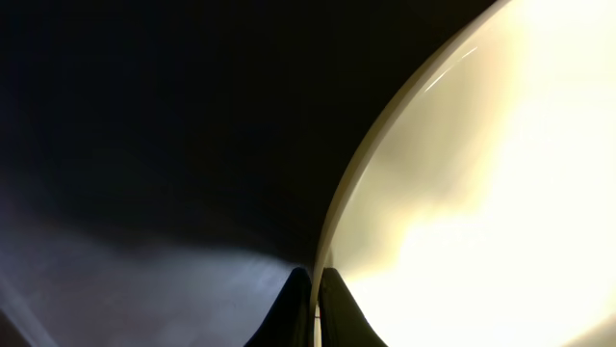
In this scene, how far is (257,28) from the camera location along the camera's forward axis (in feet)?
0.244

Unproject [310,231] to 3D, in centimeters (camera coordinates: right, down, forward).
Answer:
(0.0, 1.8, 10.0)

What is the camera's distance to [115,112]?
76mm

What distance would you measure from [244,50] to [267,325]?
0.203ft

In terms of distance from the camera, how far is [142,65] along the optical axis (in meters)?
0.073

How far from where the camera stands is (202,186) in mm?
88

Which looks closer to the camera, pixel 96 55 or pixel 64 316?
pixel 96 55

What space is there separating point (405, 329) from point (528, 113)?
0.087 m

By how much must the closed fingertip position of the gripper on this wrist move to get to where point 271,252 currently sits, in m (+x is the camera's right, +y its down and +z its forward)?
(-0.011, -0.009, 0.005)

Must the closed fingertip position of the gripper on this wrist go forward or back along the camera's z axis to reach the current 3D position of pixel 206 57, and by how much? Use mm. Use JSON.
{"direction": "back", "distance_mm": 20}

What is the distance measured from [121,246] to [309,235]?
55 millimetres

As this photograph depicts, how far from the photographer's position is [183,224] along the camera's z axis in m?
0.091

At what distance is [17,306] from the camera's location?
0.089 meters

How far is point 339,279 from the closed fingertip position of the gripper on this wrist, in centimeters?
1.4

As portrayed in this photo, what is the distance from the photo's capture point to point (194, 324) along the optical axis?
10.6 centimetres

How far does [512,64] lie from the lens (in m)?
0.087

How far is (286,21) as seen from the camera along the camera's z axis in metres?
0.075

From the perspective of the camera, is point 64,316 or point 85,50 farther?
point 64,316

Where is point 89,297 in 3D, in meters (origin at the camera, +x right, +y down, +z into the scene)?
(-0.068, 0.038, 0.095)

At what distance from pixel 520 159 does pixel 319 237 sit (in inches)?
2.75

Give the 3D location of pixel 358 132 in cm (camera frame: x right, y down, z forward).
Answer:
(1.4, -1.2, 8.9)

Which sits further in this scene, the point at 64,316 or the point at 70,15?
the point at 64,316

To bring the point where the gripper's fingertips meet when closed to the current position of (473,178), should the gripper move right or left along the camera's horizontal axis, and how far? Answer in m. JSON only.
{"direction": "right", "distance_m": 0.053}

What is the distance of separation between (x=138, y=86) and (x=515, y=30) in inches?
3.90
